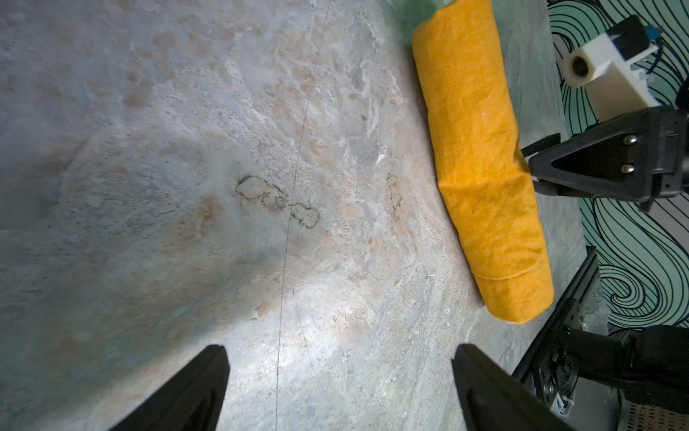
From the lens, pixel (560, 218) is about 43.3 centimetres away.
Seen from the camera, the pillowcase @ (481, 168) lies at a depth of 21.4 centimetres.
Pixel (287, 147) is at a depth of 15.7 centimetres.
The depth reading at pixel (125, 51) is 11.5 centimetres.
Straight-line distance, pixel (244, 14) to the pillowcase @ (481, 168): 21.0 centimetres.
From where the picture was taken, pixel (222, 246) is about 13.3 centimetres away.
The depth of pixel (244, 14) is 14.7 centimetres.
